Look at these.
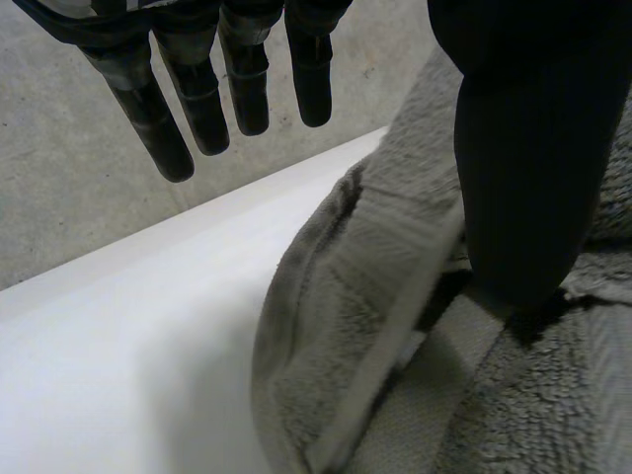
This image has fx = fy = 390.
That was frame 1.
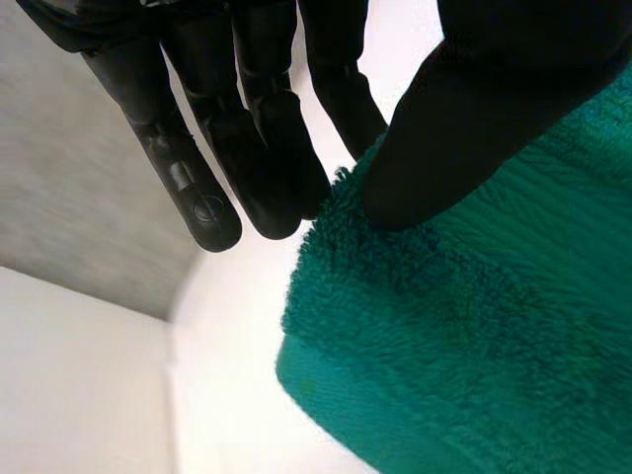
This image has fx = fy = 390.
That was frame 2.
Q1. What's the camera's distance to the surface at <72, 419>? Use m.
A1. 0.430m.

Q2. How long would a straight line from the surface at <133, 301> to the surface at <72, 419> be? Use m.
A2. 0.264m.

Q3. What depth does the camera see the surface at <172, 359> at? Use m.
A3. 0.571m.

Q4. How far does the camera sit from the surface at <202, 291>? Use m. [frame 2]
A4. 0.590m.

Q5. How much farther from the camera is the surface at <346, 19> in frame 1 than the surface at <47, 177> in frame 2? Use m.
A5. 0.123m.

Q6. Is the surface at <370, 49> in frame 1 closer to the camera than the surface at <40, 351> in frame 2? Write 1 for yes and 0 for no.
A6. 0

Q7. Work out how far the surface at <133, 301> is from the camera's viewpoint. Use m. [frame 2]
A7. 0.672m.

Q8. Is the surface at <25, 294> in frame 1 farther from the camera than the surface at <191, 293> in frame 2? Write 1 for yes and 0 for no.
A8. 0

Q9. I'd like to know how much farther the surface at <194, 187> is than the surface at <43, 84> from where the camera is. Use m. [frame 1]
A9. 0.123m.

